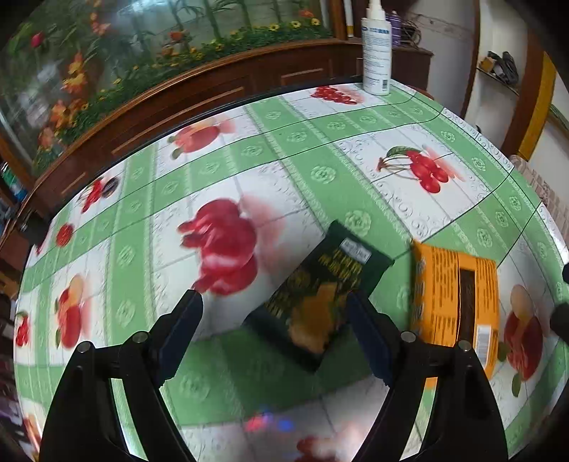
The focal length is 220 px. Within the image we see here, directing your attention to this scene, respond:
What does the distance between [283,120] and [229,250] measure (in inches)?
7.08

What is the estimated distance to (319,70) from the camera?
2.737 ft

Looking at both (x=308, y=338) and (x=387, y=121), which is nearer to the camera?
(x=308, y=338)

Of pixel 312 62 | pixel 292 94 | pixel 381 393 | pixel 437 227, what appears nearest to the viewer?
pixel 381 393

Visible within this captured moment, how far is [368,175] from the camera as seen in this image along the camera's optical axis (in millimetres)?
175

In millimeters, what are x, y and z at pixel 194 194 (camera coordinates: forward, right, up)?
(197, -75, 36)

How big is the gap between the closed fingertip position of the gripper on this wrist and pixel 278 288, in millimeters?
4

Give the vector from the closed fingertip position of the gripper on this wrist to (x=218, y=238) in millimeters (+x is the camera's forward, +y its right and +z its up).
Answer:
(34, -42, 31)

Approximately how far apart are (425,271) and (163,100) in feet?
3.257

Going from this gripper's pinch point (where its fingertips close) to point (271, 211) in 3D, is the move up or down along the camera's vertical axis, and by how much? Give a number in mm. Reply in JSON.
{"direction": "up", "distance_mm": 52}

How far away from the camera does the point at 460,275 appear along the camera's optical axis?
97 millimetres

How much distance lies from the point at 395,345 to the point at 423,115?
12.31 inches

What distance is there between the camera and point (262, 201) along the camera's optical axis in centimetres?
17.7

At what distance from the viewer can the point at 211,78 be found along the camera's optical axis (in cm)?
71.8

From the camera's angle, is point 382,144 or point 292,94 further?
point 292,94

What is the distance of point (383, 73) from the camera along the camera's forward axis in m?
0.232

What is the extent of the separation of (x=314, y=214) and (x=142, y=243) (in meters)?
0.155

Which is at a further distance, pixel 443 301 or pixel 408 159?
pixel 408 159

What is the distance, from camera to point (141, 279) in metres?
0.156

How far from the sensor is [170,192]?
8.17 inches

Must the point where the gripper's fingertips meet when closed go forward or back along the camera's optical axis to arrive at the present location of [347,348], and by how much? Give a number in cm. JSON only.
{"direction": "back", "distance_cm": 2.3}

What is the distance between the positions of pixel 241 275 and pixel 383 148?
0.183m

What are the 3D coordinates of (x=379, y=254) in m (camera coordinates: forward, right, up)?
(0.130, 0.069, -0.014)

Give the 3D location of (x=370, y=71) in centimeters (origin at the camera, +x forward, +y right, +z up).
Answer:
(23.9, 14.6, 24.3)

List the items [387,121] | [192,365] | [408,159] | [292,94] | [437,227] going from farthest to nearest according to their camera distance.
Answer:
[292,94] > [387,121] > [408,159] > [437,227] > [192,365]

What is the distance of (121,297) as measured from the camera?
0.489 feet

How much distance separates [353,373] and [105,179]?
0.385 metres
